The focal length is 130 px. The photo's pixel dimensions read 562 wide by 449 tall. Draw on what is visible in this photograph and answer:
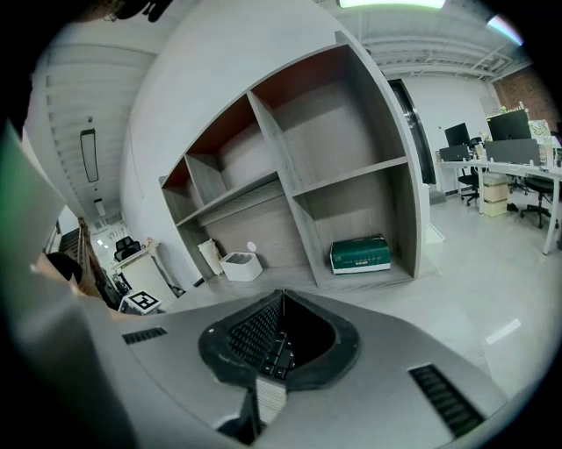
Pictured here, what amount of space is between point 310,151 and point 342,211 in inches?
7.84

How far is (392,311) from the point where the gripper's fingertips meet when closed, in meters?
0.275

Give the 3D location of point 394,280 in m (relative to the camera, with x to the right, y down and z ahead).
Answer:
(0.278, 0.139, 0.259)

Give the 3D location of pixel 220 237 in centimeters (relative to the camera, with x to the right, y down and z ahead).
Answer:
(-31.8, 6.4, 63.2)

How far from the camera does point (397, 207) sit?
0.948 feet

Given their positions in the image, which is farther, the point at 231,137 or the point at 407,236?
the point at 231,137

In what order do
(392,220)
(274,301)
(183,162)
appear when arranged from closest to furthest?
1. (274,301)
2. (392,220)
3. (183,162)

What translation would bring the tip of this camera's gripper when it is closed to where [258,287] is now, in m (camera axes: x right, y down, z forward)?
(-0.085, 0.178, 0.350)

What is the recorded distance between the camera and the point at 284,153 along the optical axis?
0.316 meters

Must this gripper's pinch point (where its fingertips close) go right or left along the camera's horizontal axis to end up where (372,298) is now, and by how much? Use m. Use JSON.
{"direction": "right", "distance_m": 0.212}

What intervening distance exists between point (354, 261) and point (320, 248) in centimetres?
12.2

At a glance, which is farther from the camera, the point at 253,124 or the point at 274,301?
the point at 253,124

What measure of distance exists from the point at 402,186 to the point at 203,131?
53.8 cm

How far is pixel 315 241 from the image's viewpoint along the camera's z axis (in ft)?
1.249

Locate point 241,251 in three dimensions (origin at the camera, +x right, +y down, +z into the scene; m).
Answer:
(-0.202, 0.127, 0.608)

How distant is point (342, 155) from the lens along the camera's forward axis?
0.320 metres

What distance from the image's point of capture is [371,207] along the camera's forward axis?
0.334 metres

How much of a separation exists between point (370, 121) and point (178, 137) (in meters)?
0.862

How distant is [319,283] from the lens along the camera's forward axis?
34.1 centimetres

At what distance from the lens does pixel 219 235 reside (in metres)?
0.633

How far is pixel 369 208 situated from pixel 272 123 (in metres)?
0.351

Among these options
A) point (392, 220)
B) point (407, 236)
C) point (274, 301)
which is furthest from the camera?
point (392, 220)

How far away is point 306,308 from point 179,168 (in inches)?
25.03

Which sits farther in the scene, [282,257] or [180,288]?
[180,288]

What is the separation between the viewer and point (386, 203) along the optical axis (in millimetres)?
314

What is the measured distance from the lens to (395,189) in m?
0.276

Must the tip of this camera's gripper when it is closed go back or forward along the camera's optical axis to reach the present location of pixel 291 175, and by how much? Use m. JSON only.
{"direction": "forward", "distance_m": 0.213}
